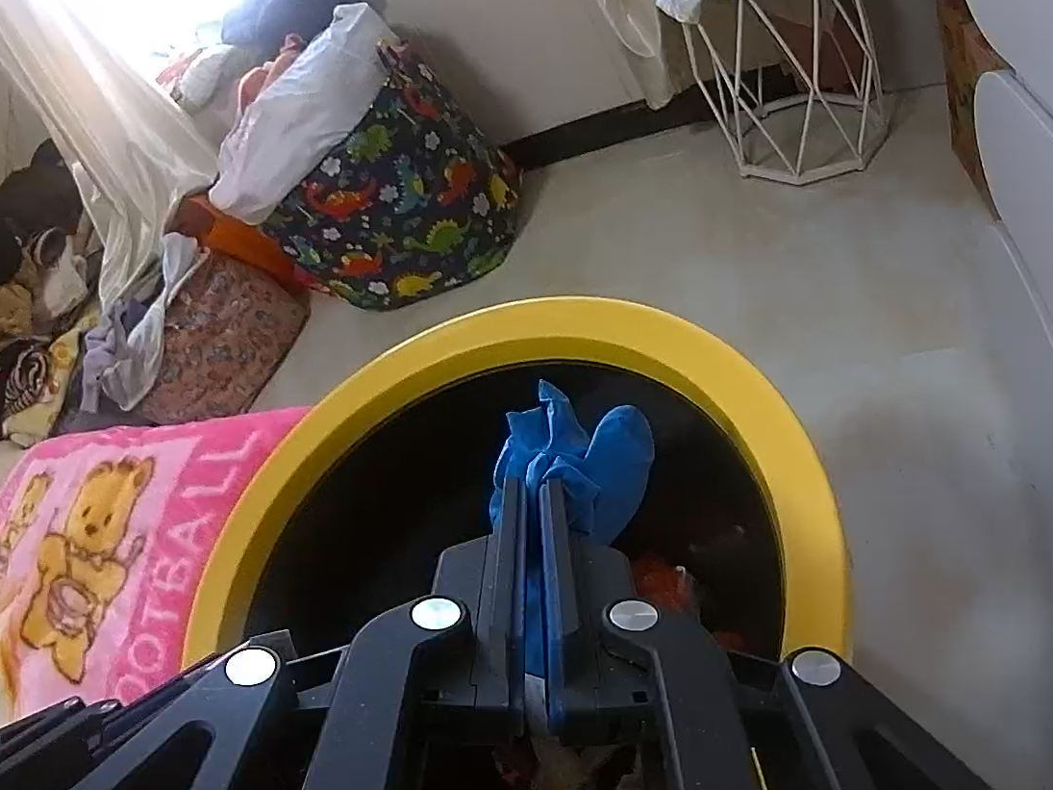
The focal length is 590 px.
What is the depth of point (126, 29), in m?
1.365
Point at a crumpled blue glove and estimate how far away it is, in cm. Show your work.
Location: (593, 462)
Edge pixels: (500, 449), (647, 483)
Size in the image = √((647 − 500)² + (483 − 449)²) = 151 px
Real size ≈ 3.9 cm
Distance = focal length × real size ÷ size in the image = 590 × 3.9 ÷ 151 = 15.2 cm
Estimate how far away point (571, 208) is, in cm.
131.6
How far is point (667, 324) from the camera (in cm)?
21.6
